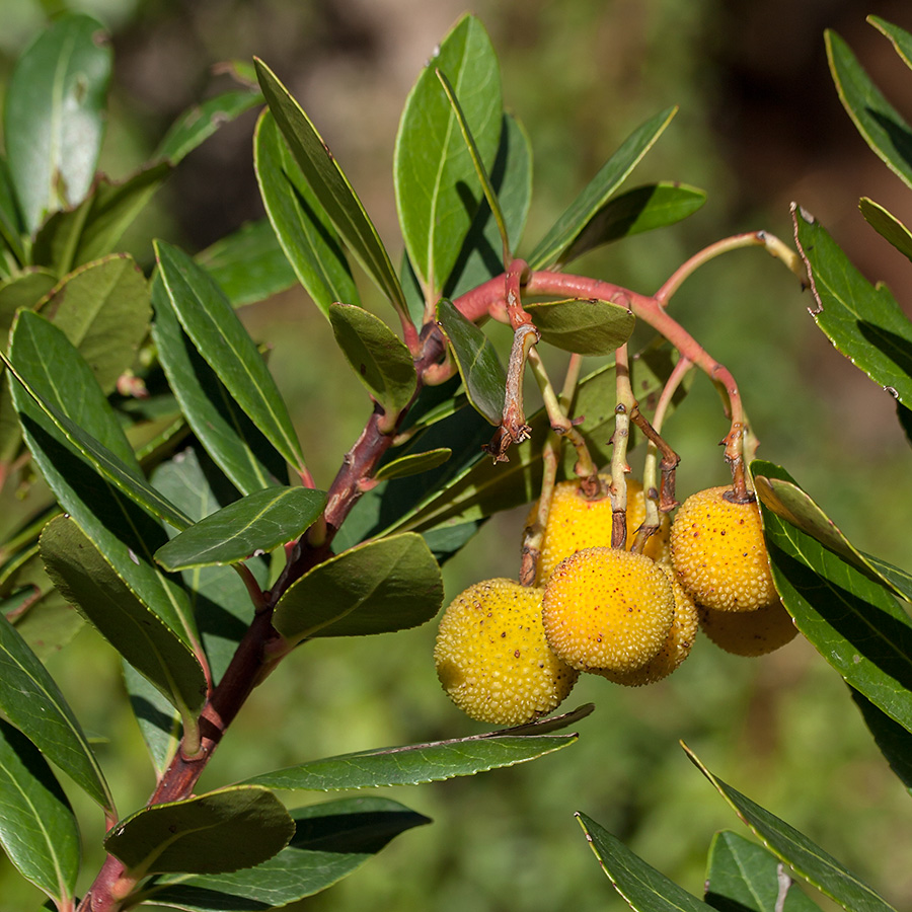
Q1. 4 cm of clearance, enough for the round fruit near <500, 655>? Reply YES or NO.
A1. YES

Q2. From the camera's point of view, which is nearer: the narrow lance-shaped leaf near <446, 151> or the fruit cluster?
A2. the fruit cluster

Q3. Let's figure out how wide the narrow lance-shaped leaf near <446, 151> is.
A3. 1.4 cm

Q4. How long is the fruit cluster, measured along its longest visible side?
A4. 4.6 cm

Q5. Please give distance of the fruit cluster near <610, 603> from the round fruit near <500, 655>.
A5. 2.1 cm

